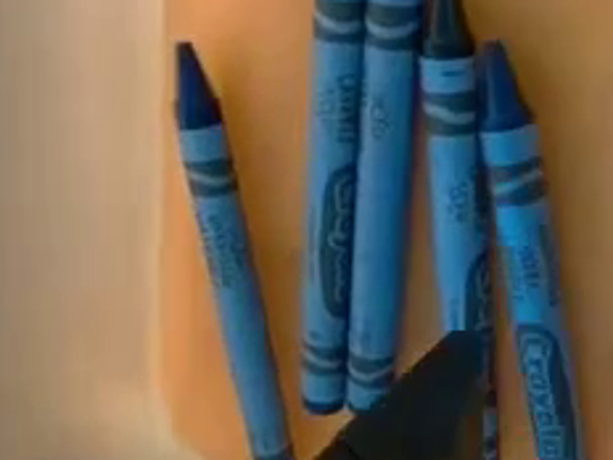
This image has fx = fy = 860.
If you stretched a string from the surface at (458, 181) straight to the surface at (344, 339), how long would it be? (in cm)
3.9 centimetres
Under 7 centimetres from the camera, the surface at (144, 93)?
no
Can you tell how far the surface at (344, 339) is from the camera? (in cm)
15.0 centimetres
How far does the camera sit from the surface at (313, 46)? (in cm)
12.9 centimetres
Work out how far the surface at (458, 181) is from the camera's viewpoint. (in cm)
12.6 centimetres
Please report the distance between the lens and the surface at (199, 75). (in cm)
14.3 centimetres
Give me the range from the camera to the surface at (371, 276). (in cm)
14.0 centimetres
